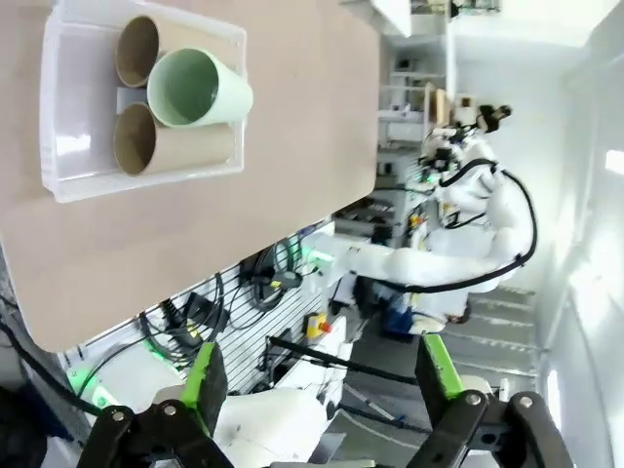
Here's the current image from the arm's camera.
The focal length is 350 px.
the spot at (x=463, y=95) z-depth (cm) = 407.1
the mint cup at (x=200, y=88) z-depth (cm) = 38.4
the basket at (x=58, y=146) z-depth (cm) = 31.1
